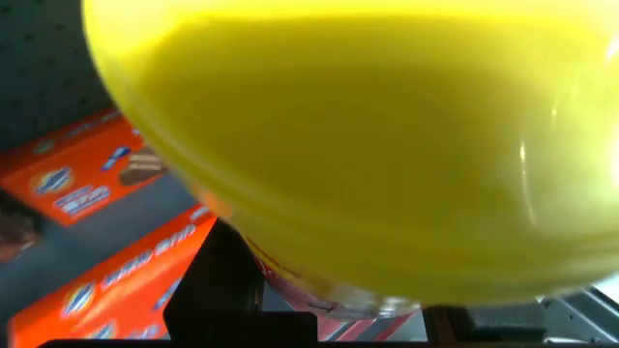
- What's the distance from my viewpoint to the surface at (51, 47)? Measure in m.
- around 0.292 m
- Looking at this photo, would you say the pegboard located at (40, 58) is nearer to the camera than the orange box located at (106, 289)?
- no
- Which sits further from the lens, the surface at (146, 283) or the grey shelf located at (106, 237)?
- the grey shelf located at (106, 237)
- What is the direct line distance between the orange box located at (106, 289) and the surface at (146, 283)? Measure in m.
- around 0.023 m
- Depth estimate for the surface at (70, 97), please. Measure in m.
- around 0.326 m
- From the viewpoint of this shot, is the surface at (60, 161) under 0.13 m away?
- no
